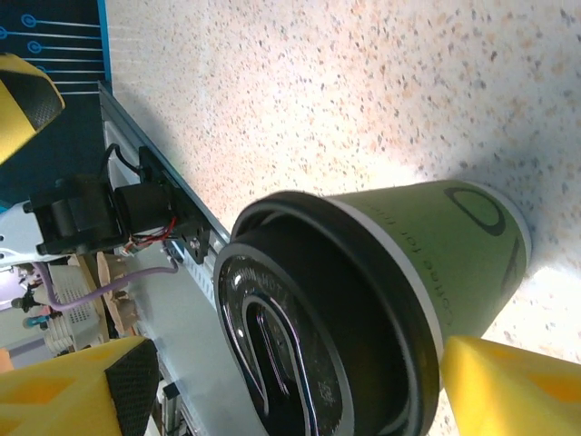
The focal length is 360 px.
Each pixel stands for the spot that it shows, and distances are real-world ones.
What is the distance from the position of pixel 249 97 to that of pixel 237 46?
4.2 centimetres

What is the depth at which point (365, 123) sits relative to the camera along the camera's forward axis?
21.1 centimetres

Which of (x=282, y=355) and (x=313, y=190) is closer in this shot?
(x=282, y=355)

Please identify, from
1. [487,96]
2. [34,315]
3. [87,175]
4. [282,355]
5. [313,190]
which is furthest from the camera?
[34,315]

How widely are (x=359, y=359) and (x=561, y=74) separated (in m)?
0.135

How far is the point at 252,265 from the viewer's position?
0.349ft

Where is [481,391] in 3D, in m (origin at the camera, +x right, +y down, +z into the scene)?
(0.040, 0.036, 0.074)

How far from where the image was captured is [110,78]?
2.060 ft

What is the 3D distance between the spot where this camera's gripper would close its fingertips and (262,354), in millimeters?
31

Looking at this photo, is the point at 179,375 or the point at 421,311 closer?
the point at 421,311

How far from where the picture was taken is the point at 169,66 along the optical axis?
0.396m

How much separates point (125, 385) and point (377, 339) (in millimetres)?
59

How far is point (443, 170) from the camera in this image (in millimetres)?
181

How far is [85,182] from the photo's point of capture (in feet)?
1.280

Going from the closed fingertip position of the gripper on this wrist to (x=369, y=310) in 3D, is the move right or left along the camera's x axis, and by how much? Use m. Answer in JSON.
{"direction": "right", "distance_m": 0.018}

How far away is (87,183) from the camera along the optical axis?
39.0cm

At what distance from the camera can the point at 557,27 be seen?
0.132 metres

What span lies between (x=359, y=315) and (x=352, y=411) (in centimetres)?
2.2

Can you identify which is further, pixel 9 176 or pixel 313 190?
pixel 9 176

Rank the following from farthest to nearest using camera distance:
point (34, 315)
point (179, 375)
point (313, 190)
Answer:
point (34, 315) → point (179, 375) → point (313, 190)

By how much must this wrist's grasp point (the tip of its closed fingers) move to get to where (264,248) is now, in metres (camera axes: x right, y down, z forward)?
(-0.009, -0.027, 0.006)

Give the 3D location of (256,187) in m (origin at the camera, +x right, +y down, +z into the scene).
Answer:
(-0.032, -0.031, 0.319)

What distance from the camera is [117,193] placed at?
0.423 meters

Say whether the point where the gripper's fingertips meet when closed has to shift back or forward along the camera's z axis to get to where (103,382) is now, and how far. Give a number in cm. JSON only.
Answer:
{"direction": "back", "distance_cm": 2.3}

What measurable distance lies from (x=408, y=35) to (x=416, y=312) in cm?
14.8

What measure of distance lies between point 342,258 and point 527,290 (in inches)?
4.74

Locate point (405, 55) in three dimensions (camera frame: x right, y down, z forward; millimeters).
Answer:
(58, -85, 181)
